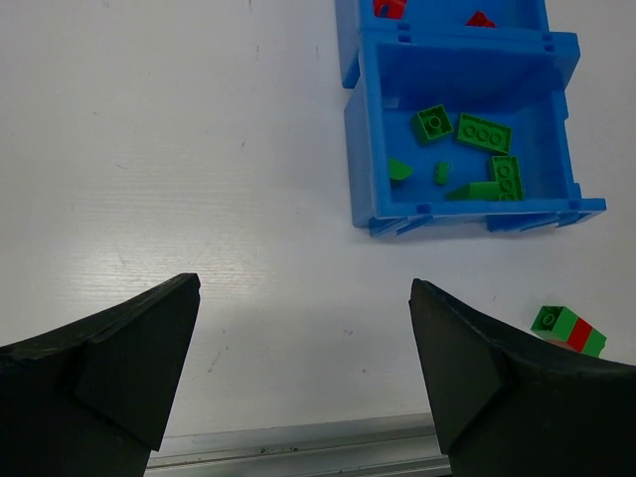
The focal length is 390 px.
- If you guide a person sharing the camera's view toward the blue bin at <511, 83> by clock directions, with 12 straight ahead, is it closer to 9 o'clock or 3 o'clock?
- 3 o'clock
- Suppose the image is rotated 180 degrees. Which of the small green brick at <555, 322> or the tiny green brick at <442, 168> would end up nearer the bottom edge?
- The tiny green brick
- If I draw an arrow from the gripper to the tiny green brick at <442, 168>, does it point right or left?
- Right
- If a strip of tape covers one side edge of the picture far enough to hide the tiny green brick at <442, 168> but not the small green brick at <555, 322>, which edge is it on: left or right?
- Left
